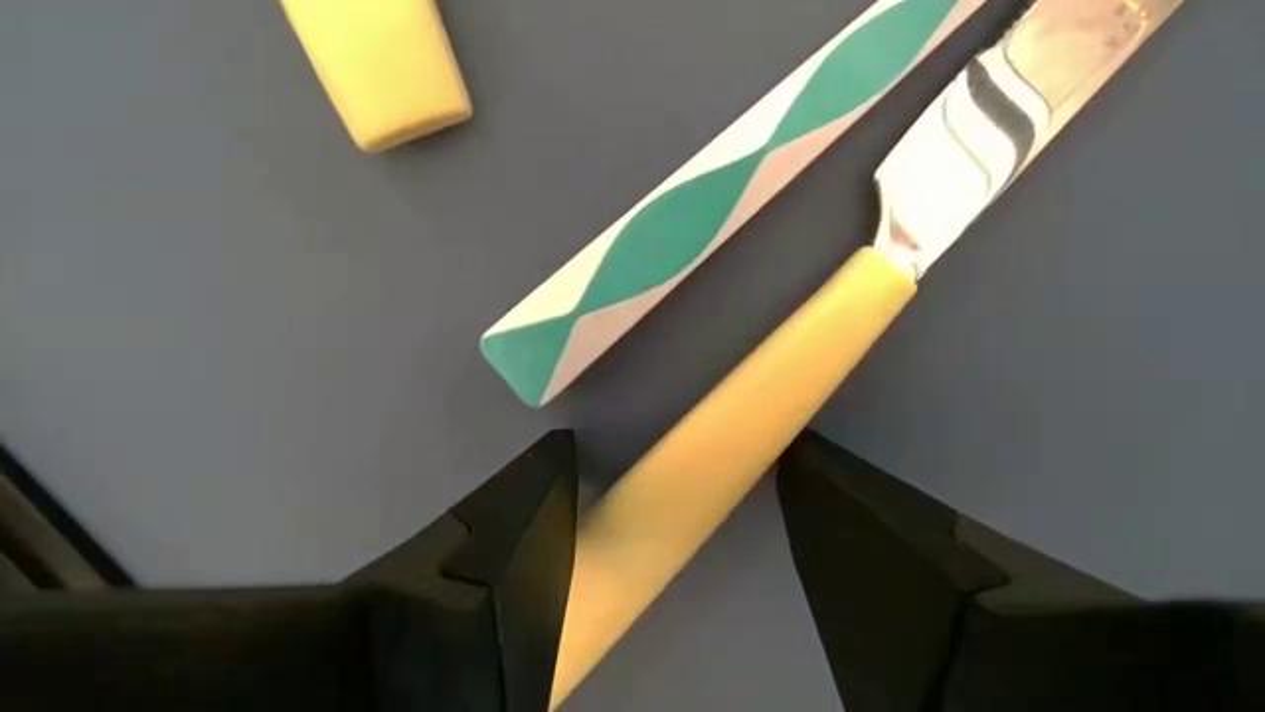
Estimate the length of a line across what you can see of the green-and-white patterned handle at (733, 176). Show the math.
True size ≈ 1.1 cm
Edges: (708, 147), (759, 207)
Size in pixels = sqrt((759 - 708)^2 + (207 - 147)^2) = 79 px
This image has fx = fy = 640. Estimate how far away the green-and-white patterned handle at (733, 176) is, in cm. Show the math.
Distance = focal length * true size / size in pixels = 640 * 1.1 / 79 = 8.9 cm
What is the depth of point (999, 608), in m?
0.056
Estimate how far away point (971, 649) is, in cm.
6.1
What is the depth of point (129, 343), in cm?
11.2
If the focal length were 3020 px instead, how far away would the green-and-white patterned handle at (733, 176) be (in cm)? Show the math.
Distance = focal length * true size / size in pixels = 3020 * 1.1 / 79 = 42.1 cm
